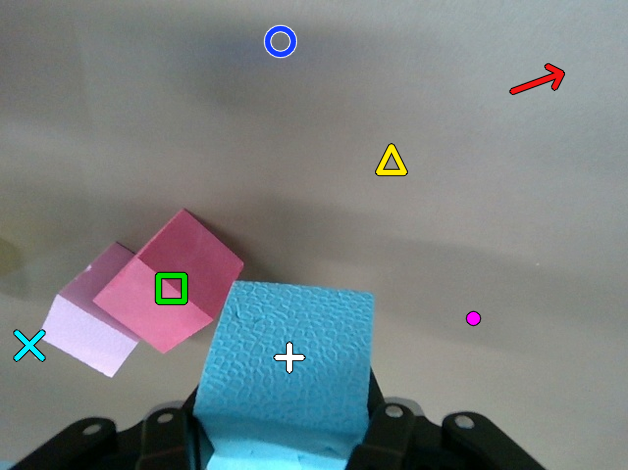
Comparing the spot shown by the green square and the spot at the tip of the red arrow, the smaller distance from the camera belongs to the spot at the tip of the red arrow.
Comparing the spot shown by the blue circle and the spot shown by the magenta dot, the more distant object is the spot shown by the magenta dot.
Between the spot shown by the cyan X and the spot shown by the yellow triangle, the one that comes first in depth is the spot shown by the yellow triangle.
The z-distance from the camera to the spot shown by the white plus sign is 5 inches.
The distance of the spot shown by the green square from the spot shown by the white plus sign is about 5 inches.
